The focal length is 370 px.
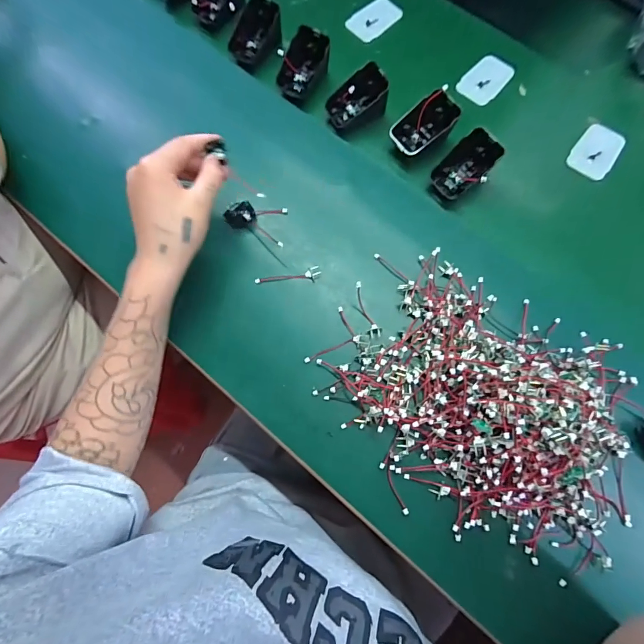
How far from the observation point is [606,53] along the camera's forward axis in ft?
1.880

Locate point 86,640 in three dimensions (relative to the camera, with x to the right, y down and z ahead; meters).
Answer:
(-0.105, 0.142, 0.151)

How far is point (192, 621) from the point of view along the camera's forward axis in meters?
0.184

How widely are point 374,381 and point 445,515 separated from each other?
13.4cm

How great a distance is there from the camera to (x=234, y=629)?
19.3cm

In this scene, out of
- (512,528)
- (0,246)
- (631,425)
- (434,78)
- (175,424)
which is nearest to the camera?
(512,528)

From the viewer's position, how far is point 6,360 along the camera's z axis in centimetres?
46.0

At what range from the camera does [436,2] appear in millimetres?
509

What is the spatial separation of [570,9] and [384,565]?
2.693 ft

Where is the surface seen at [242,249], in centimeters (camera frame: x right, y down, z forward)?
(-8.6, -7.6, 40.1)

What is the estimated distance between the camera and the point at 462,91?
1.533 ft

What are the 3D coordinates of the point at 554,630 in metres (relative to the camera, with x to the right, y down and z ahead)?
(0.202, 0.270, 0.303)

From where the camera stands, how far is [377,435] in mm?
343

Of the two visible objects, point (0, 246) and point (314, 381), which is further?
point (0, 246)

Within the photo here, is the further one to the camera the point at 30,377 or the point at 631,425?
the point at 30,377

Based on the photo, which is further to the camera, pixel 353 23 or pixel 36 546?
pixel 353 23

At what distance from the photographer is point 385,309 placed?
380 millimetres

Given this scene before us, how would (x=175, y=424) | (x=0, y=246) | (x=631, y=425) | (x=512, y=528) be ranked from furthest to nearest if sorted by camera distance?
(x=175, y=424), (x=0, y=246), (x=631, y=425), (x=512, y=528)

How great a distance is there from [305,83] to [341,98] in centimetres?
5.2

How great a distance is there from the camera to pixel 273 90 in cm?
47.3

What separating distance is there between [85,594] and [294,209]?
368mm

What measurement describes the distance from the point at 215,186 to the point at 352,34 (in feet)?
1.039

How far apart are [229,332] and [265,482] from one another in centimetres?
21.5
